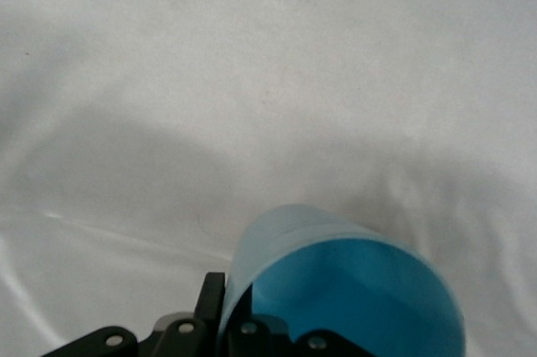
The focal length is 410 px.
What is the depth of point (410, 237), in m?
0.34
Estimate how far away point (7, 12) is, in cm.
28.7
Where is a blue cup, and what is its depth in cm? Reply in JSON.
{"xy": [319, 271], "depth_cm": 21.6}
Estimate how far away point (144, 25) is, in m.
0.29
